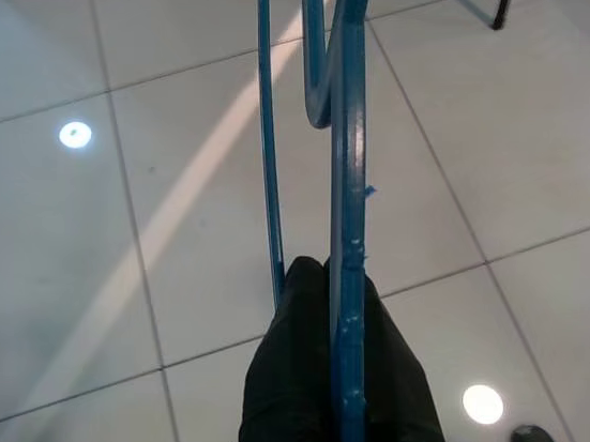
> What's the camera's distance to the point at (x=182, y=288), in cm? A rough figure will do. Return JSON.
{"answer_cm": 69}
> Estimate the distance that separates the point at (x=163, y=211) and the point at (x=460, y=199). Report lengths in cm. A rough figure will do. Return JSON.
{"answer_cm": 50}
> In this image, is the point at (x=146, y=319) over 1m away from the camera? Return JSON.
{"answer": false}
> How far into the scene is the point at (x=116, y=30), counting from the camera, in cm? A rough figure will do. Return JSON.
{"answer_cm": 85}
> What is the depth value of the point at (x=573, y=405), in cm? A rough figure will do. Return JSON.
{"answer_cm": 61}
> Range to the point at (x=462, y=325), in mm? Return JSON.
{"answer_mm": 651}
